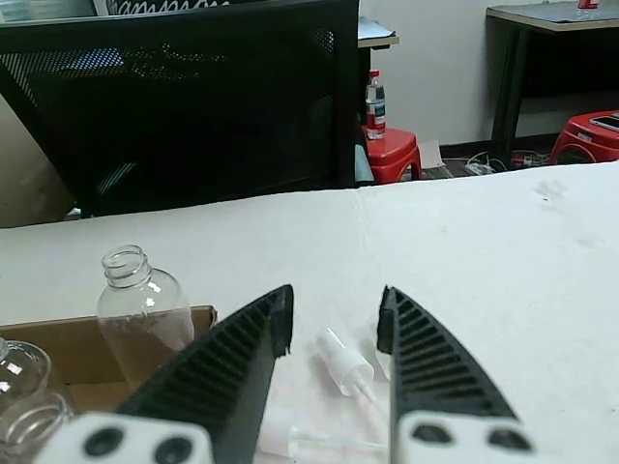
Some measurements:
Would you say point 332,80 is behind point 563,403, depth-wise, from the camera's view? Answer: yes
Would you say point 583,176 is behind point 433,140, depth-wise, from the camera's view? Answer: no
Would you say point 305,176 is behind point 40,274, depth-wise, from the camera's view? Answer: yes
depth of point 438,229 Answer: ~15.3 inches
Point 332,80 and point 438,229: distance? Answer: ~9.6 inches
